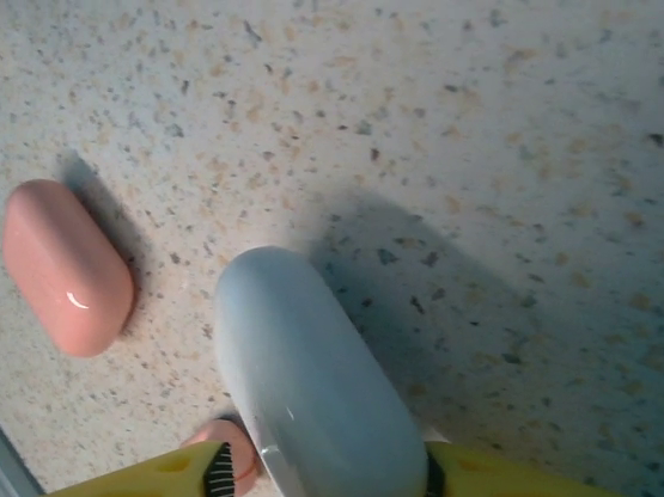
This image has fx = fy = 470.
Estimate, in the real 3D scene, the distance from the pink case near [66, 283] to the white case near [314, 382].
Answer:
Looks like 10.2 centimeters.
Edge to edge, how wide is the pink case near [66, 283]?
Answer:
About 5.9 centimeters, judging by the image.
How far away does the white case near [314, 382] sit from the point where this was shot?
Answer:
The camera is 7.7 centimeters from the white case near [314, 382].
